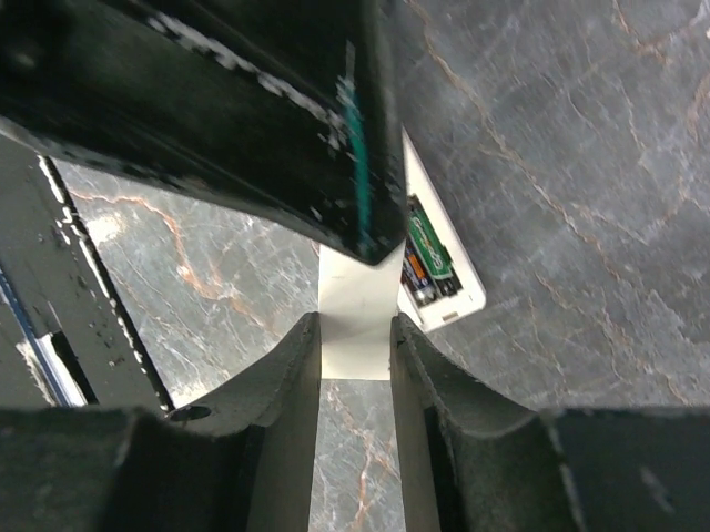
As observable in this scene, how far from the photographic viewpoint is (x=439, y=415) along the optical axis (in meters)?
0.071

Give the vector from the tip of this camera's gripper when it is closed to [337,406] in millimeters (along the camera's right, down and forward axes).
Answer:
(-9, 55, 98)

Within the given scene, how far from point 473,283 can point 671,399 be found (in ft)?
0.352

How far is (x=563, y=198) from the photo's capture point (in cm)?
20.7

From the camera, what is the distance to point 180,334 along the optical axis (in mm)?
259

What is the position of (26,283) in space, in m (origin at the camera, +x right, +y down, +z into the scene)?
(-0.186, 0.010, 0.272)

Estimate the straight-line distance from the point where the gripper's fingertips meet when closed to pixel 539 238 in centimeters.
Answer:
10.7

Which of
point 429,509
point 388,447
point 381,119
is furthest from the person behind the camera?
point 388,447

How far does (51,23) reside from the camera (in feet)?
0.214

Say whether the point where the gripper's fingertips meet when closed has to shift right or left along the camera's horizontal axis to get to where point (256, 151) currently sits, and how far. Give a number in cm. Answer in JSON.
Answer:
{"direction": "left", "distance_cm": 1.7}

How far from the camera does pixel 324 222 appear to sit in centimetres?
9.6

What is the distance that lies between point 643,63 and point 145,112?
0.198 meters

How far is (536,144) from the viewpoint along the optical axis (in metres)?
0.205

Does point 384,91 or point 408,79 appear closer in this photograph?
point 384,91

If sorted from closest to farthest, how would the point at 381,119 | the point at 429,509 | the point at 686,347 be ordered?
the point at 429,509 < the point at 381,119 < the point at 686,347

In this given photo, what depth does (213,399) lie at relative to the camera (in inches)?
3.25

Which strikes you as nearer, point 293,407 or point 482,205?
point 293,407

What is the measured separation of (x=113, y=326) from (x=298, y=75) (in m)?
0.235

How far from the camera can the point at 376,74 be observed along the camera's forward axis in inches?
3.27

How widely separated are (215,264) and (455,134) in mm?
134

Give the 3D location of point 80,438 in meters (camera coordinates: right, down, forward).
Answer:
(-0.019, 0.012, 0.033)

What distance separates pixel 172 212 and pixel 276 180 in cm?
17.8

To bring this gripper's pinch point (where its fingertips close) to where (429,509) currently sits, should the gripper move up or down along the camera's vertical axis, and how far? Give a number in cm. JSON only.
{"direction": "down", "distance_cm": 1.7}

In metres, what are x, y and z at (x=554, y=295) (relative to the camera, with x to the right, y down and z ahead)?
(0.090, 0.013, 0.215)

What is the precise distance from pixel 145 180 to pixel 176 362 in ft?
0.671

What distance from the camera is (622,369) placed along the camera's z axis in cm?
21.4

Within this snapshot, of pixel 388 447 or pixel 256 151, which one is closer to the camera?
pixel 256 151
